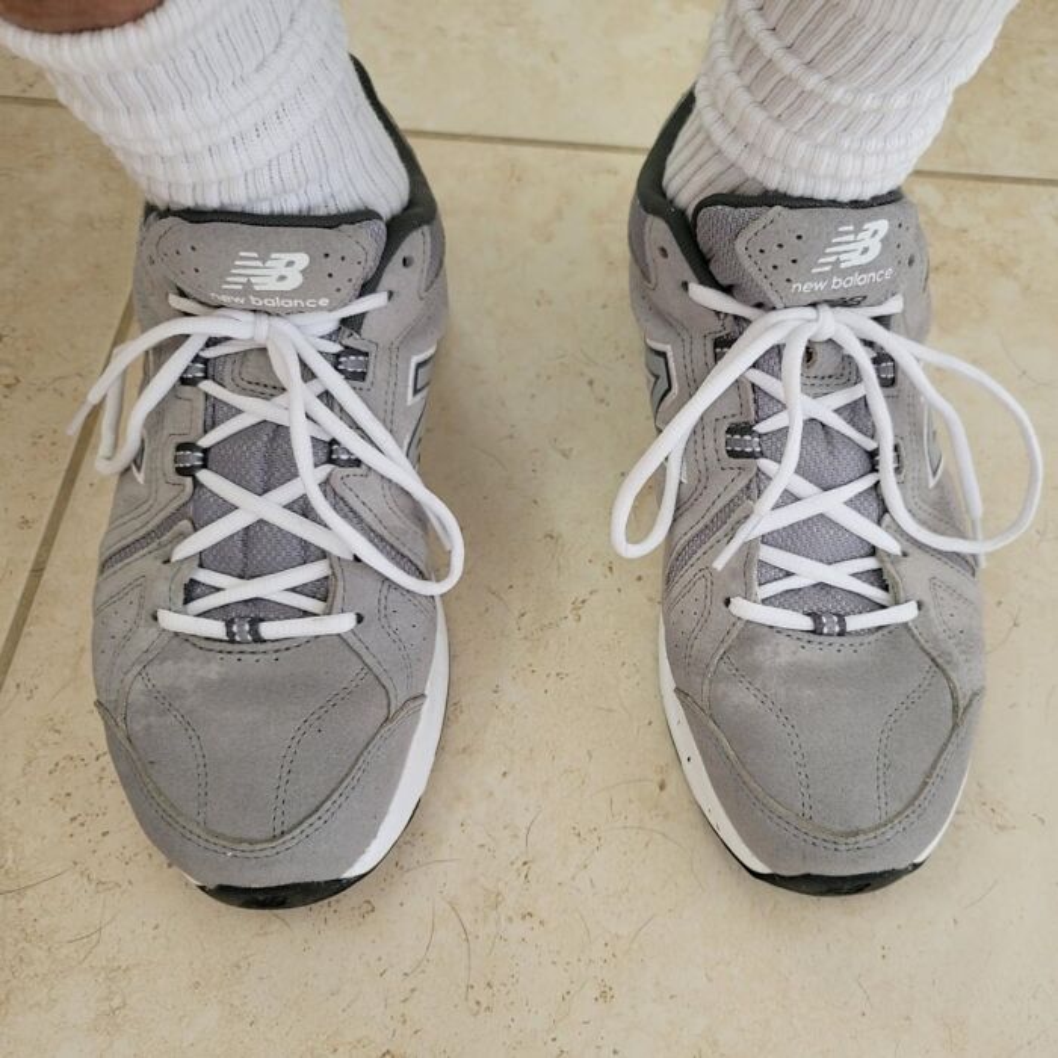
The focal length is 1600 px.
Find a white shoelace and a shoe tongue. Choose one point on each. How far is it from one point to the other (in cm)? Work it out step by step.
White shoelace: pixel (807, 493), depth ≈ 52.7 cm
Shoe tongue: pixel (798, 280), depth ≈ 49.4 cm
Gap in the image plane ≈ 6.6 cm
Depth gap = 52.7 − 49.4 = 3.3 cm
Straight-line distance = √(gap in the image plane² + depth gap²) = √(6.6² + 3.3²) = 7.4 cm
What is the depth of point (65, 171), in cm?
66.9
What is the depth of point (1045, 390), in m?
0.626
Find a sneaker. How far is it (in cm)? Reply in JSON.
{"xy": [274, 543], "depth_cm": 52.3}
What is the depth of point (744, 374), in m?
0.525
